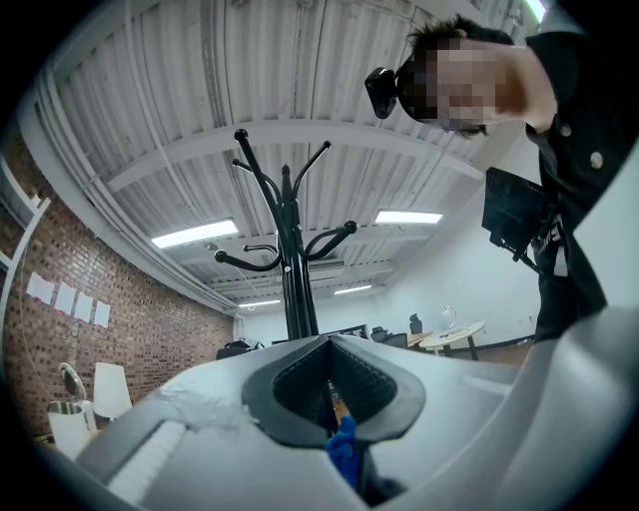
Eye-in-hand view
Give the depth of the surface at (324, 279) relative to the camera. Answer in cm.
421cm
Give the depth of the surface at (369, 316) relative to the camera. Answer in cm.
503cm
Give the depth of the surface at (350, 256) relative to the camera. Answer in cm.
392cm
